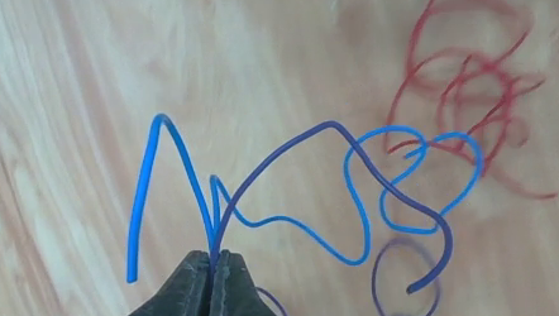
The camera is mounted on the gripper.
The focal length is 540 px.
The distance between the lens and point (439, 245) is 0.29 meters.
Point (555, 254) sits 0.29 meters from the camera.
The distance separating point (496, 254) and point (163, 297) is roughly 0.23 meters.
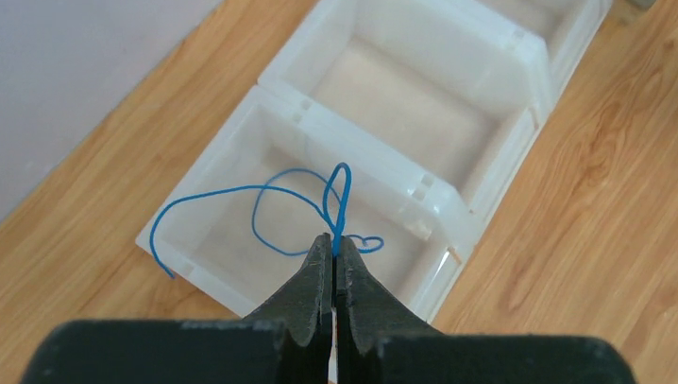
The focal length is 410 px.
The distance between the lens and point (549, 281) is 0.32 meters.
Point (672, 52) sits 0.37 meters from the camera.
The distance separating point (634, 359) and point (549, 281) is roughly 0.08 meters.
